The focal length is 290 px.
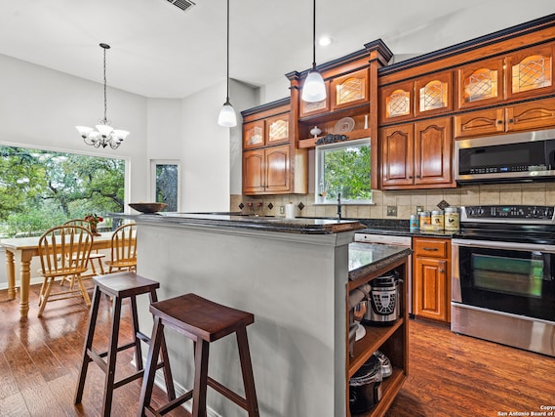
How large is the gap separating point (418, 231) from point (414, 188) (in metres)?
0.53

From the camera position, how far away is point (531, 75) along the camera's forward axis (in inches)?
99.0

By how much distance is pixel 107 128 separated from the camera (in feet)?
12.0

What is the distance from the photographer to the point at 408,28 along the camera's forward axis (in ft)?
11.1

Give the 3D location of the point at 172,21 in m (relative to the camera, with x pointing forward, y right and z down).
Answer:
(3.22, -1.18, -2.08)

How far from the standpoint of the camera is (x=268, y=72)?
4.46 metres

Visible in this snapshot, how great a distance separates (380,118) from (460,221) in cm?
139

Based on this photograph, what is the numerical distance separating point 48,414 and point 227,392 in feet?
3.74

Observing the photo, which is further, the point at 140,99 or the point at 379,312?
the point at 140,99

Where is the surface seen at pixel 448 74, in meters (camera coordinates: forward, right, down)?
(2.90, 1.67, -1.31)

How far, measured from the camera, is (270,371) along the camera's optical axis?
1.29m

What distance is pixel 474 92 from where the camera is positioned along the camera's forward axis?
2.77m

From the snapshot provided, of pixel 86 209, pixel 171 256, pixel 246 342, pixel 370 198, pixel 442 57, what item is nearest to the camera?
pixel 246 342

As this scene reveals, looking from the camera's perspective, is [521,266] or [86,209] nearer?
[521,266]

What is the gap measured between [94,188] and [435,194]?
16.7 ft

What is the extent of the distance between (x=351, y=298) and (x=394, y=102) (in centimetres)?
273

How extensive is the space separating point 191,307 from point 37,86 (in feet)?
15.5

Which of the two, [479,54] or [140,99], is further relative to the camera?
[140,99]

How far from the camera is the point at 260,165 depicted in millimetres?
4557

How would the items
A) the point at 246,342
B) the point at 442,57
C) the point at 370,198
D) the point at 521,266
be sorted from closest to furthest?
the point at 246,342
the point at 521,266
the point at 442,57
the point at 370,198

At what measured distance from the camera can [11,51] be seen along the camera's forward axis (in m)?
3.75

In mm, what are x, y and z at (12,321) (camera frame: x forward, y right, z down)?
(2770, -2599, 1108)

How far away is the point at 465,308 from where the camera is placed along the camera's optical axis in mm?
2585
